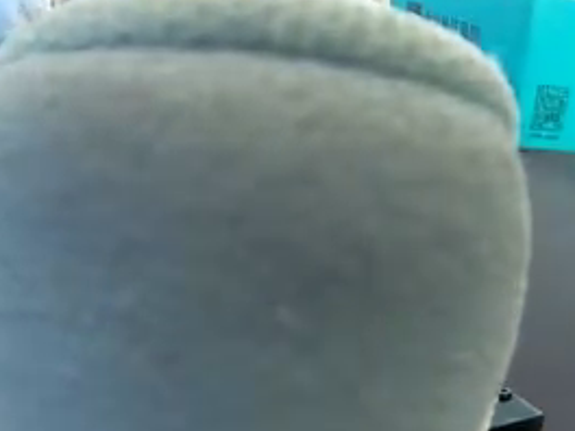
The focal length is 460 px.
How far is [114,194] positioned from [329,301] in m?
0.02

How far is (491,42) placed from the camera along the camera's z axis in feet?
1.22

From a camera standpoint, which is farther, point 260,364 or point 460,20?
point 460,20

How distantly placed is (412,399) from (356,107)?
0.099ft

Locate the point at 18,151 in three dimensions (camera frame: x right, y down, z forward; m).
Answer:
(-0.025, -0.006, 0.037)

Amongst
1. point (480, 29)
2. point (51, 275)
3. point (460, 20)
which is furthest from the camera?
point (460, 20)

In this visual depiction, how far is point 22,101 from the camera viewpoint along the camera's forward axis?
0.04m

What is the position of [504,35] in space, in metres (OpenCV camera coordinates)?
(0.196, -0.153, 0.350)

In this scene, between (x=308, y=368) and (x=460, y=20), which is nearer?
(x=308, y=368)

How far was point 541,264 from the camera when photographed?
0.715ft

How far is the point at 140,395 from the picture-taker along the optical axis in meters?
0.04

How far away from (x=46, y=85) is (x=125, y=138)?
0.033ft

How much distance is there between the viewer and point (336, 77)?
0.04 meters

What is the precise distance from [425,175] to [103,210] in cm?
3.0

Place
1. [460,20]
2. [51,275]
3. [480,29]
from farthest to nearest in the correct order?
1. [460,20]
2. [480,29]
3. [51,275]

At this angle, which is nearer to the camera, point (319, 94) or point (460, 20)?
point (319, 94)

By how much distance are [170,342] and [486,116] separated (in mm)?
40

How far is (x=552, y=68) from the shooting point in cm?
32.7

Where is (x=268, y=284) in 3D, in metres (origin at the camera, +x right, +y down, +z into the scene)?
(-0.002, 0.006, 0.040)

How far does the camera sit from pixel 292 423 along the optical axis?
4.1 cm

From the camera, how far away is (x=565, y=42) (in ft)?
1.03

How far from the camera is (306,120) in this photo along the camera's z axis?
0.04 metres
